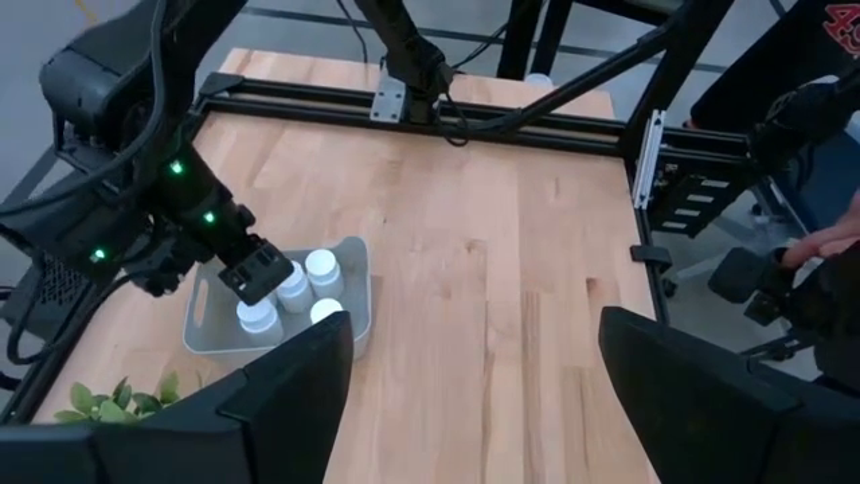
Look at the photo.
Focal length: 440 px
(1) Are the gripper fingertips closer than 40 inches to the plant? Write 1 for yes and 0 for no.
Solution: 1
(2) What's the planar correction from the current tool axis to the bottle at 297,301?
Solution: Left: 6.9 inches, then down: 7.3 inches
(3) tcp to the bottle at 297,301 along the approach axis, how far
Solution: 14.6 inches
